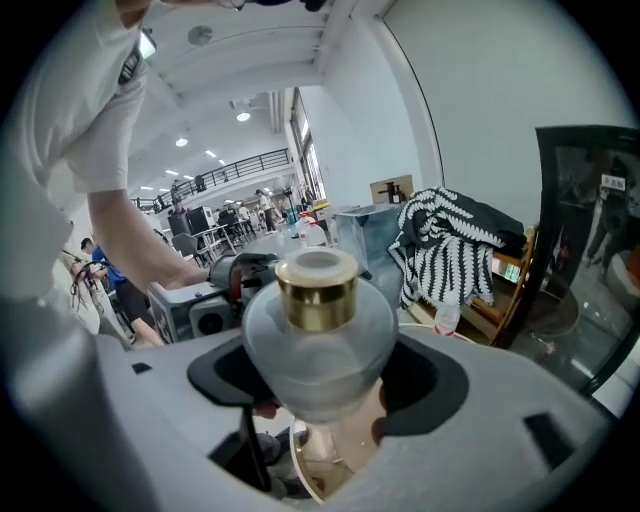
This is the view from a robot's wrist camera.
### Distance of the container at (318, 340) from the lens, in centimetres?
around 6.7 cm

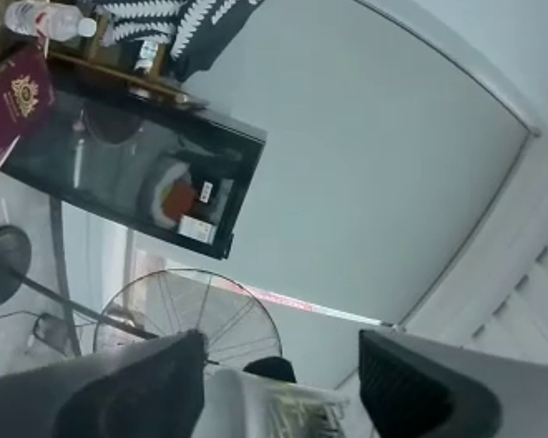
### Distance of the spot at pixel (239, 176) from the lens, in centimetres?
around 67.5 cm

